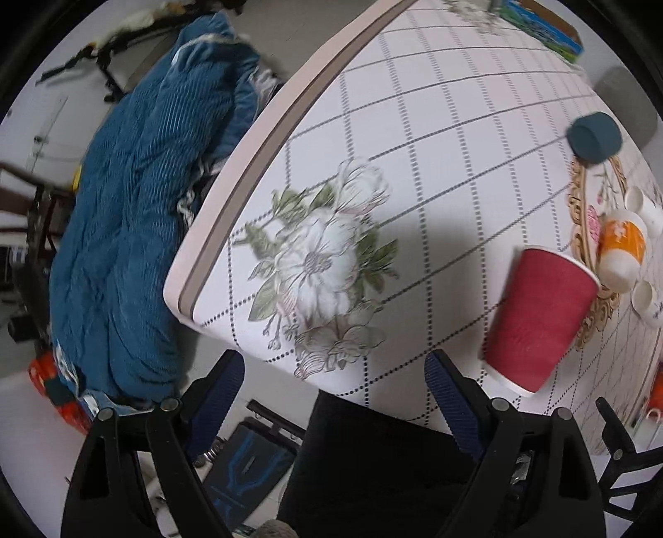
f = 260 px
Let me know whether pixel <338, 351> is farther from the camera than 410 millimetres. Return JSON.

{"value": false}

Quick one: depth of pixel <378, 376>, in millimetres? Roughly is fine. Return JSON.

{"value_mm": 211}

Compare the depth of pixel <145, 213> and pixel <547, 239>; which is closer to the camera? Return JSON.

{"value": "pixel <547, 239>"}

Determine whether pixel <252, 143> is positioned at a distance of less than 300 millimetres from the camera. Return JSON.

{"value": true}

